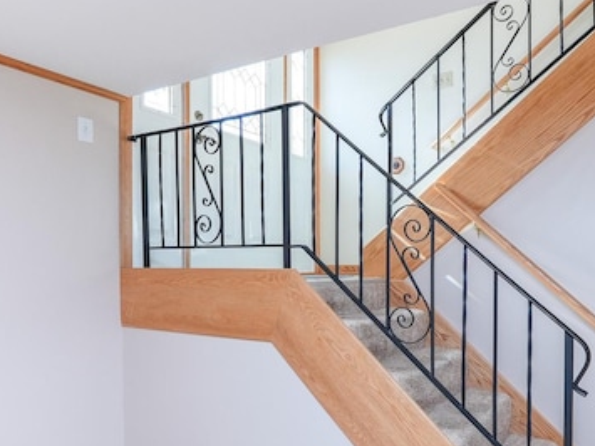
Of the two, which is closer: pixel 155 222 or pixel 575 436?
pixel 575 436

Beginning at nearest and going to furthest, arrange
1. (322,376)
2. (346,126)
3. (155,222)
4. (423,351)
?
(322,376) < (423,351) < (155,222) < (346,126)

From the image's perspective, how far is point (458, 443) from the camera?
1.80m

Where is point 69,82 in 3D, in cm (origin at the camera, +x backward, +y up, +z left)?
(-276, 67, 110)

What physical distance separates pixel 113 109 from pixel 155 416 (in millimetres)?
1651

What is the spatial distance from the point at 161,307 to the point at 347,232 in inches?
76.4

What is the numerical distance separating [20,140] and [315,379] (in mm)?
1747

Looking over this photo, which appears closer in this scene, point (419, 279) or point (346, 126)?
point (419, 279)

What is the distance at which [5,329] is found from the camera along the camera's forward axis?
2.44 meters

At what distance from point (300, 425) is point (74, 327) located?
51.9 inches

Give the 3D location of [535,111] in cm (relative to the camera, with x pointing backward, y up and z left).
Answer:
(-244, 55, -118)

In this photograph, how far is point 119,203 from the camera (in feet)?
9.63

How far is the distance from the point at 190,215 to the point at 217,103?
83 cm

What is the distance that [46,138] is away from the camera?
2661 millimetres

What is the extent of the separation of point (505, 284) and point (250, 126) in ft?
7.41

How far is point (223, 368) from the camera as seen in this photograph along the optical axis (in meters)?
2.39

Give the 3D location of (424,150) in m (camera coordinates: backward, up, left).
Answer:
(-3.77, 0.54, -0.96)

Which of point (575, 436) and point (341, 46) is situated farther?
point (341, 46)

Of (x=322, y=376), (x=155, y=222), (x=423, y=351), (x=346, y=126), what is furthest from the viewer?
(x=346, y=126)

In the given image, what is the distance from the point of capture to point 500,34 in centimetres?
359

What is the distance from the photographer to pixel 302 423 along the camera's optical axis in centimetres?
206

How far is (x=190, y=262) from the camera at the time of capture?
3.48m

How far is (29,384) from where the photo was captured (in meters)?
2.50
